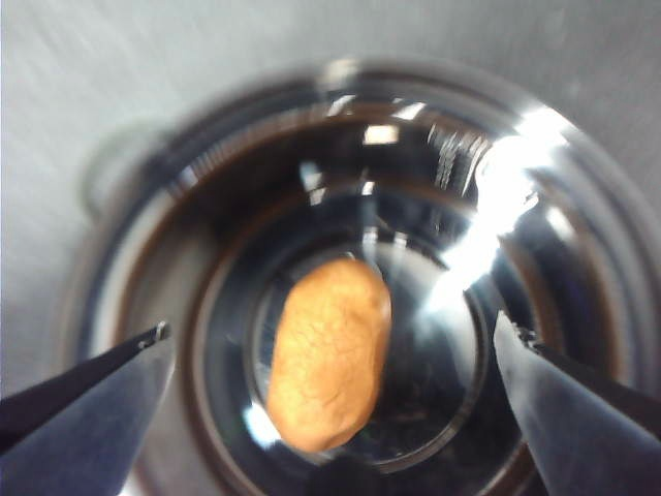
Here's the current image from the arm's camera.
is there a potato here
yes

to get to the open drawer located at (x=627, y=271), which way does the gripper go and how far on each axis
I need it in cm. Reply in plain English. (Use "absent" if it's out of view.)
absent

